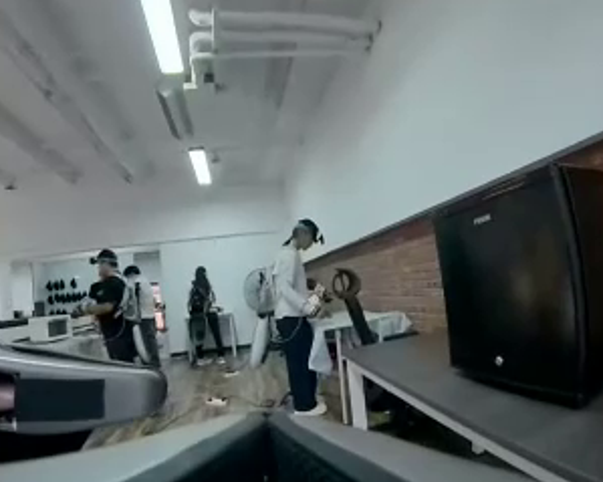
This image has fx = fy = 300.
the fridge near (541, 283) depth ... 0.57 meters
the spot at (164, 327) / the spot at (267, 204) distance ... 2.98 meters
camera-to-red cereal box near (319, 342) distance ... Not in view
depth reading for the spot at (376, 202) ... 2.50 meters
